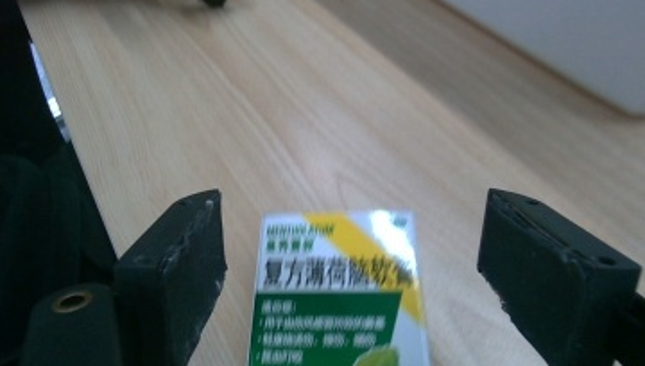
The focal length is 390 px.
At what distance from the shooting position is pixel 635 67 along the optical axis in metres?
0.164

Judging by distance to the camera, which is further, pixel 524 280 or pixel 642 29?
pixel 642 29

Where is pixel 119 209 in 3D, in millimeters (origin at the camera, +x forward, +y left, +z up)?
(182, 96, -12)

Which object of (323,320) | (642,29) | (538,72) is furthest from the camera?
(538,72)

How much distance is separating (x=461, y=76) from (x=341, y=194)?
0.310 feet

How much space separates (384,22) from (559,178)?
0.133 metres

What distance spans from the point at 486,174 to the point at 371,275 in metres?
0.094

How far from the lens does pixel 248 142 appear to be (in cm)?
19.6

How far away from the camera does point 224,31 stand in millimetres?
246

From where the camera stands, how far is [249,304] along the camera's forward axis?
153 millimetres

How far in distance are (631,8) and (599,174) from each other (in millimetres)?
66

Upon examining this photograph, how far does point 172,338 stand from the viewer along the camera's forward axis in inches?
2.60

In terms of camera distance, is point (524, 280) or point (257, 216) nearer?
point (524, 280)

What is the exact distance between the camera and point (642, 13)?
152 millimetres

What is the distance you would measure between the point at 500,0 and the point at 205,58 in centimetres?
16.6

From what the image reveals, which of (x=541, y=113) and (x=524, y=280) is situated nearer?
(x=524, y=280)

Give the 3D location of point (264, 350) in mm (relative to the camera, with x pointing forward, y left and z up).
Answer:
(100, 15, -44)

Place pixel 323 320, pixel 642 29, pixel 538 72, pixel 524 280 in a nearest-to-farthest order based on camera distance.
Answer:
pixel 524 280 < pixel 323 320 < pixel 642 29 < pixel 538 72

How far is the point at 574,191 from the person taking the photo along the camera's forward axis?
0.544ft

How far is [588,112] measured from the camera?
0.187 meters

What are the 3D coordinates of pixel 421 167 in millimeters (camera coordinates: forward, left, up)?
(179, -45, 7)

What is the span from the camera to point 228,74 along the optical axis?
224mm
